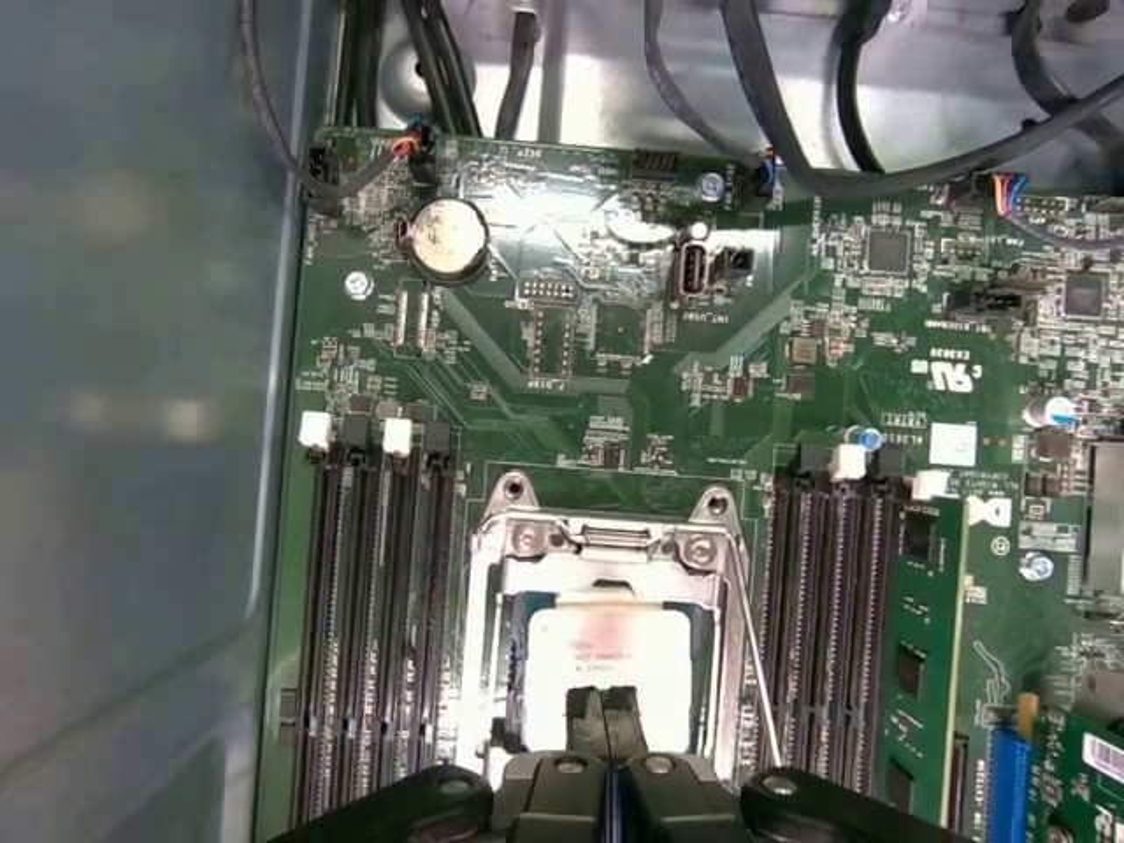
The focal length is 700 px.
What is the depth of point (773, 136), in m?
0.159
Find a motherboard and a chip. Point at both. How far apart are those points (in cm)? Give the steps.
Motherboard: at (610, 390), depth ~ 19.2 cm
Chip: at (1082, 299), depth ~ 19.6 cm
Difference in the image plane ~ 13.8 cm
Depth difference = 19.6 - 19.2 = 0.4 cm
Total distance = sqrt(difference in the image plane**2 + depth difference**2) = sqrt(13.8**2 + 0.4**2) = 13.8 cm
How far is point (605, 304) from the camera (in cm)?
19.2
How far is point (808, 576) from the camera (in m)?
0.190
